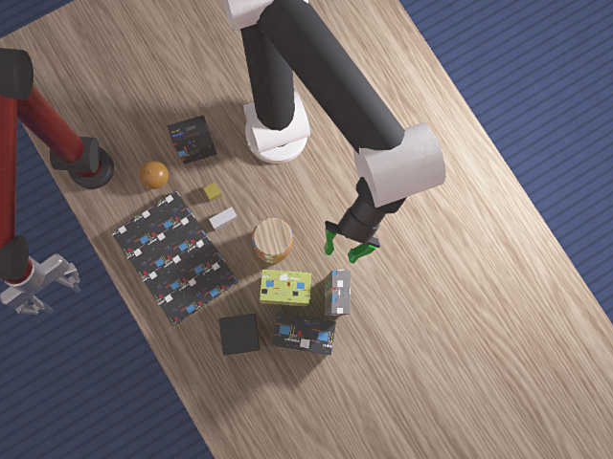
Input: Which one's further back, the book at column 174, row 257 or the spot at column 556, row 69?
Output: spot at column 556, row 69
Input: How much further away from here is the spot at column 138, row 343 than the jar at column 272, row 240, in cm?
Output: 69
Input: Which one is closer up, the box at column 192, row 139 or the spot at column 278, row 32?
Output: spot at column 278, row 32
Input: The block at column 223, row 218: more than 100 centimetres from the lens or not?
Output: Yes
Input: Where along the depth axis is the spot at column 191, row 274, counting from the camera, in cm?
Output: 143
